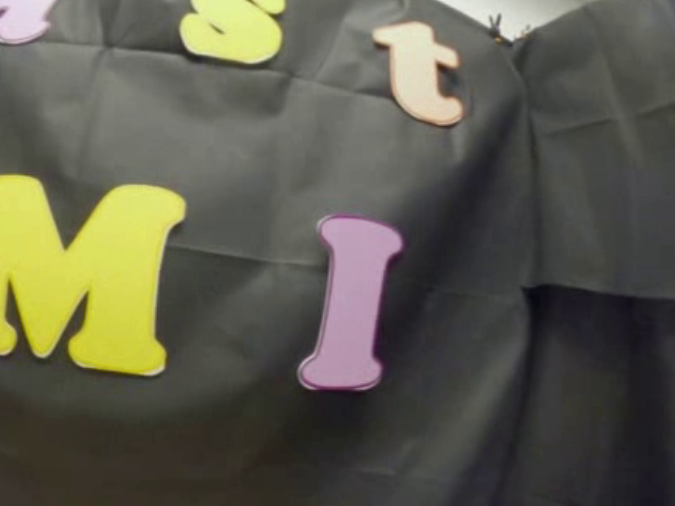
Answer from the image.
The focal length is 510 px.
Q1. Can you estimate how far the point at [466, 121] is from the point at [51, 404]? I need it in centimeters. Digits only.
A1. 99.5

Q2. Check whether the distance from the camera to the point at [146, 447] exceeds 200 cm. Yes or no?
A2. no

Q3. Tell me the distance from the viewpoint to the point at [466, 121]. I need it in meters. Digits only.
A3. 1.052

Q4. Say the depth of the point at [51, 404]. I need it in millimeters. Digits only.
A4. 633

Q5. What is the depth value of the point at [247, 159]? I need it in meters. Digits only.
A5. 0.815

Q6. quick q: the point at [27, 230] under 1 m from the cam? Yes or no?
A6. yes

